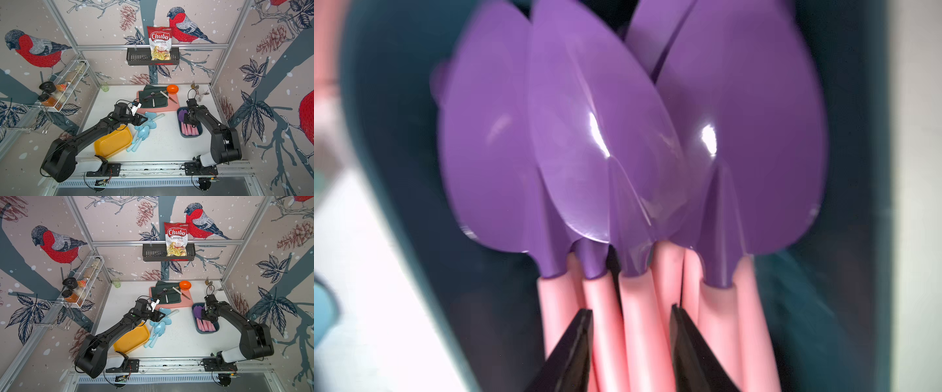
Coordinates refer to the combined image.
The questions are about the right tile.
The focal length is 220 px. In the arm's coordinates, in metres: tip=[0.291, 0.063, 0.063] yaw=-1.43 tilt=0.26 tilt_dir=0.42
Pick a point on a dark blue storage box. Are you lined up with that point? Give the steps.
Dark blue storage box: pixel (399, 136)
Where the gripper would land: (630, 314)
Offset right in the picture: about -0.087 m
Offset up in the picture: about 0.071 m
Picture right, in the arm's axes = (cos(yaw), sin(yaw)) = (cos(-1.43), sin(-1.43)) = (0.140, -0.990)
Picture up, in the arm's axes = (-sin(yaw), cos(yaw)) = (0.990, 0.140)
Move = offset right * picture right + offset up * picture up = -0.087 * (0.140, -0.990) + 0.071 * (0.990, 0.140) = (0.058, 0.096) m
Target = tip + move = (0.291, 0.063) + (0.058, 0.096) = (0.349, 0.159) m
Distance to move = sqrt(0.058^2 + 0.096^2) = 0.112 m
Lined up (within 0.02 m)? 0.112 >= 0.02, so no
